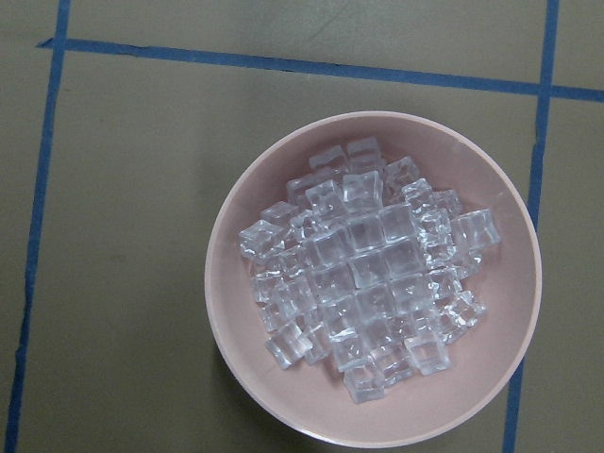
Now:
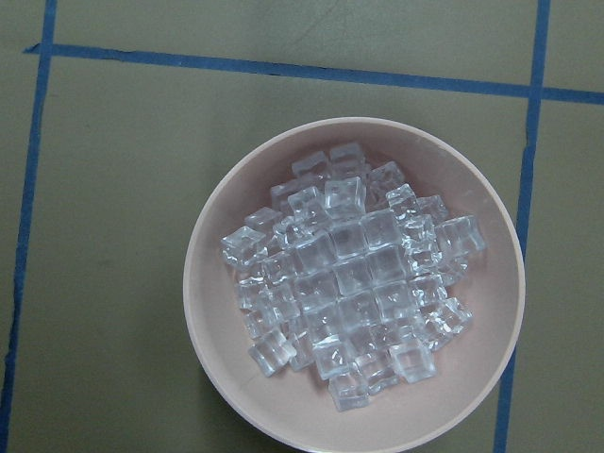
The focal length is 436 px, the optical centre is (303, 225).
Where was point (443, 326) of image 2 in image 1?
[457, 318]
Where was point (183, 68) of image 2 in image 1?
[197, 63]
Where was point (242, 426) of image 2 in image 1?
[254, 420]
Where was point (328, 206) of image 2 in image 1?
[346, 199]
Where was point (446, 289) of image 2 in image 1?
[461, 282]
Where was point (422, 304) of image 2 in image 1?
[437, 297]
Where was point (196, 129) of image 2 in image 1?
[210, 124]
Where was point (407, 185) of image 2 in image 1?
[423, 179]
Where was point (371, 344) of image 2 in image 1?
[387, 337]
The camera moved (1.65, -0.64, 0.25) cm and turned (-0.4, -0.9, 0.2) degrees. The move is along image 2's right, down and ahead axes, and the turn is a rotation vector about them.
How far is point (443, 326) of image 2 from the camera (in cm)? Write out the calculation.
Same point in image 1: (457, 318)
Lens distortion: small
Corrected for the turn = (457, 318) rotated by (0.4, 0.9, -0.2) degrees = (465, 315)
Shift in x = 465 - 443 = 22 px
Pixels from centre = 465 - 303 = 162 px
Depth = (focal length × move right - pixels from centre × move ahead) / shift = (436 × 1.65 - 162 × 0.25) / 22 = (719.4 - 40.5) / 22 = 678.9 / 22 = 30.9 cm
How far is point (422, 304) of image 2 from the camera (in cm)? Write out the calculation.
Same point in image 1: (437, 297)
Lens distortion: small
Corrected for the turn = (437, 297) rotated by (0.4, 0.9, -0.2) degrees = (445, 294)
Shift in x = 445 - 422 = 23 px
Pixels from centre = 445 - 303 = 142 px
Depth = (focal length × move right - pixels from centre × move ahead) / shift = (436 × 1.65 - 142 × 0.25) / 23 = (719.4 - 35.5) / 23 = 683.9 / 23 = 29.7 cm
